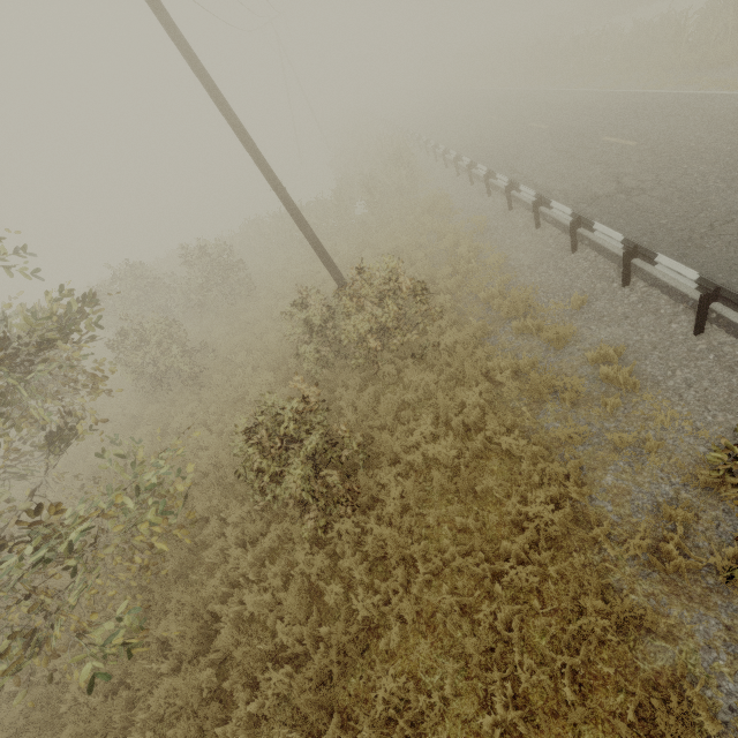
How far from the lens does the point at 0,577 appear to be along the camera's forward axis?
3865mm

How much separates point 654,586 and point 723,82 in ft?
58.8

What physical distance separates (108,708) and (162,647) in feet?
3.08

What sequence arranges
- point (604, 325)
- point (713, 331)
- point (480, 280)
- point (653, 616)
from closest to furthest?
point (653, 616) < point (713, 331) < point (604, 325) < point (480, 280)

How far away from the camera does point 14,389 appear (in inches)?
213

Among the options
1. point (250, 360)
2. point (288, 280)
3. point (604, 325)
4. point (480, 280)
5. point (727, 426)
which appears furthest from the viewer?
point (288, 280)

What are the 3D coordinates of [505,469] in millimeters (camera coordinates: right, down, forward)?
(2340, 1728, 6320)

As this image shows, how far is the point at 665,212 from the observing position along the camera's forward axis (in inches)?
349

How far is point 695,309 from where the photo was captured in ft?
22.2

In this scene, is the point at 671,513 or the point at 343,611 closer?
the point at 671,513

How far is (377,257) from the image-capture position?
14805mm

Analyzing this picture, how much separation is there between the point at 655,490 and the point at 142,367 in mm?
13165

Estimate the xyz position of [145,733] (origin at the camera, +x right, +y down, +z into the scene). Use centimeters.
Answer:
(-309, 505, 511)

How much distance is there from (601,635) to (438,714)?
210 cm

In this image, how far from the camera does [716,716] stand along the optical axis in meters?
3.55

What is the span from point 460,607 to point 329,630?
1.95m

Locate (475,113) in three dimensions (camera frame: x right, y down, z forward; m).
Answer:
(6.98, -16.72, 24.16)

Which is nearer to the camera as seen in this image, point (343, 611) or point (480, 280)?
point (343, 611)

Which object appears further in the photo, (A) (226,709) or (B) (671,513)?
(A) (226,709)

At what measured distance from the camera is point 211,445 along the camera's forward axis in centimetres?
945

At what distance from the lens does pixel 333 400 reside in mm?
9547
